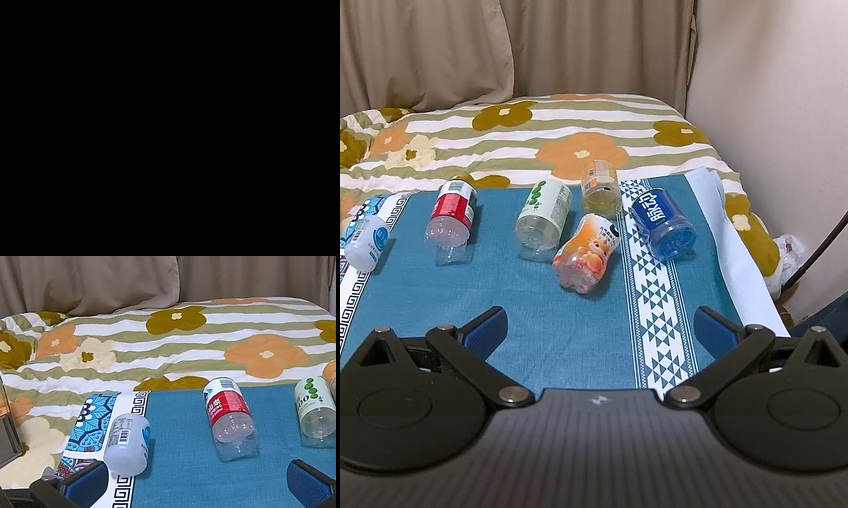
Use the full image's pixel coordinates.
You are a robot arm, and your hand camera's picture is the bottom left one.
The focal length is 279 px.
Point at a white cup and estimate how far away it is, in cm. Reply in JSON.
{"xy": [127, 444], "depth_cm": 34.8}
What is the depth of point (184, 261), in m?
1.140
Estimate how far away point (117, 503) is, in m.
0.339
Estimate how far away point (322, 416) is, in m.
0.370
